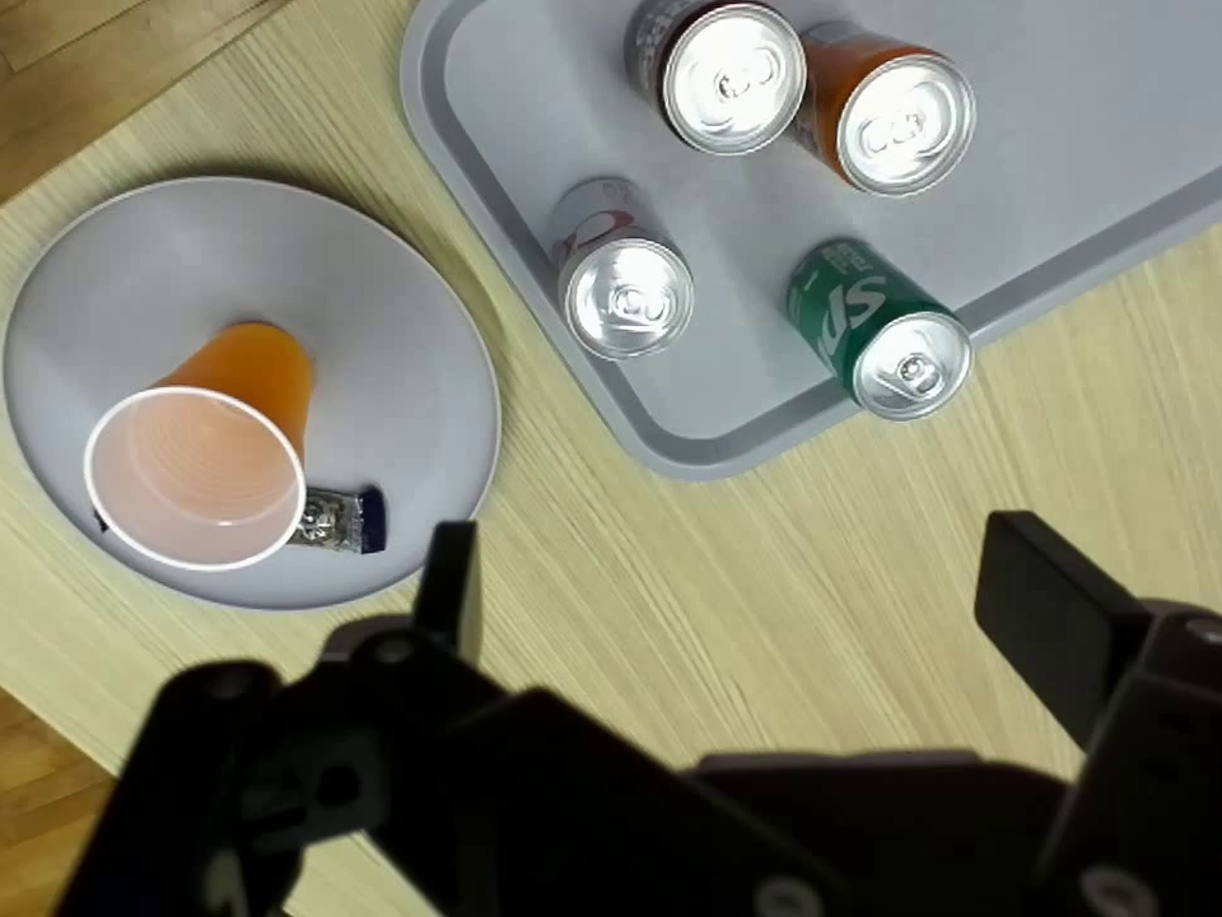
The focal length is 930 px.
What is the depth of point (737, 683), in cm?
64.7
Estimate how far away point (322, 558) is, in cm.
56.6
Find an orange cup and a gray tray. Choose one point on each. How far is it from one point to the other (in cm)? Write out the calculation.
Orange cup: at (194, 450), depth: about 43.7 cm
Gray tray: at (1161, 103), depth: about 46.5 cm
Gap in the image plane: about 50.3 cm
Depth gap = 46.5 - 43.7 = 2.8 cm
Total distance = sqrt(gap in the image plane^2 + depth gap^2) = sqrt(50.3^2 + 2.8^2) = 50.4 cm
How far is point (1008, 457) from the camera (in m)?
0.57
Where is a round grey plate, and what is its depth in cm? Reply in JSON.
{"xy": [205, 252], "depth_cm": 47.2}
